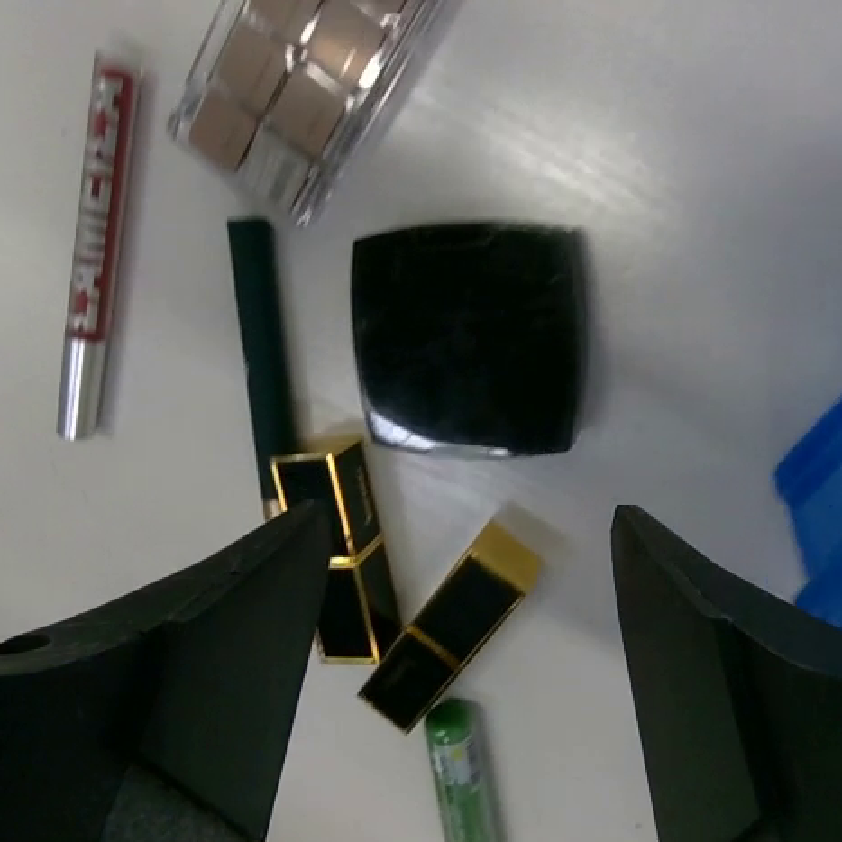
> Say which is nearer to the lens: the green tube near column 462, row 776 or the black compact near column 471, row 338.
the black compact
> Say which is nearer to the lens: the tan palette near column 291, row 82 or the red-and-silver pencil near column 96, row 235.
the tan palette
> Depth estimate for the dark pencil near column 264, row 361, please.
229 mm
